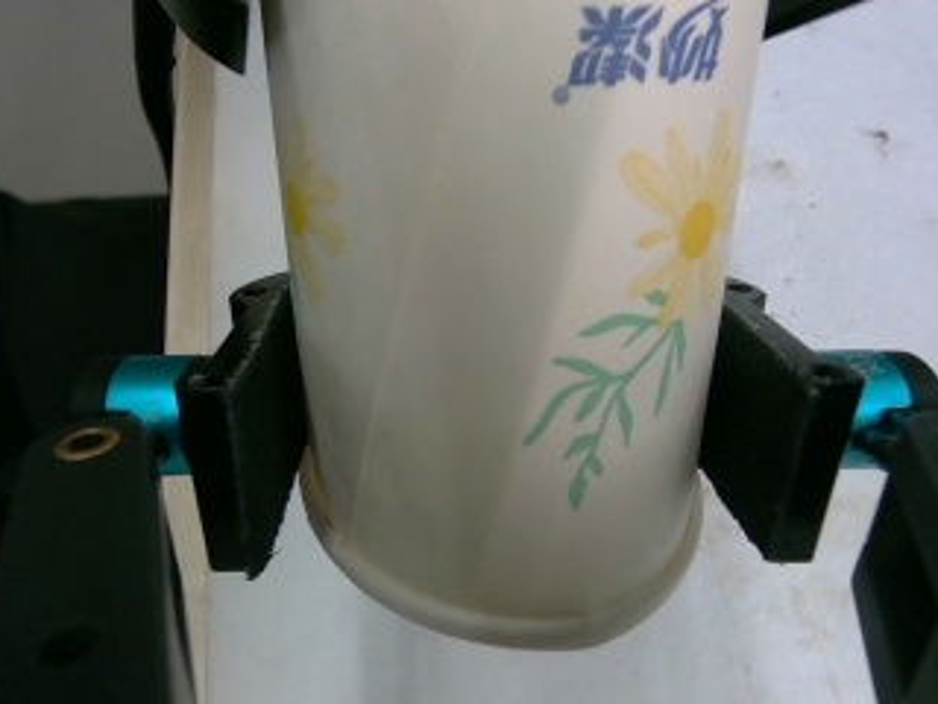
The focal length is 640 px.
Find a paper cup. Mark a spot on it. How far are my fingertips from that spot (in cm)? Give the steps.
Where the fingertips would meet: at (489, 388), depth ≈ 11.2 cm
Paper cup: at (511, 133), depth ≈ 6.2 cm
Ahead = object depth − fingertip depth = 6.2 − 11.2 = -5.0 cm
Right of the fingertips ≈ -0.2 cm
Down from the fingertips ≈ -2.8 cm
Straight-line distance = √(ahead² + right² + down²) = √((-5.0)² + (-0.2)² + (-2.8)²) = 5.7 cm
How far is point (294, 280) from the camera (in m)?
0.085
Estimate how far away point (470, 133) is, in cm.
6.3
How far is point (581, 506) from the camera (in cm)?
8.0
